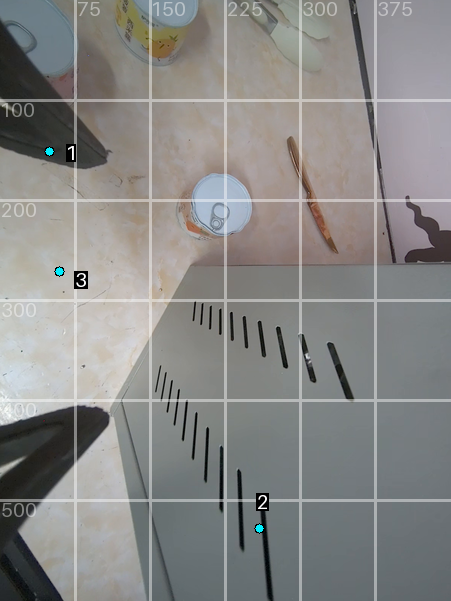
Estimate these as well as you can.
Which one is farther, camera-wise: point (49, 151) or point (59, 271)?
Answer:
point (59, 271)
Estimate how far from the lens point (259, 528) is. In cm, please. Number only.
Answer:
11.5
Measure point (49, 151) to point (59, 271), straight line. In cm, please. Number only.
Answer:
24.0
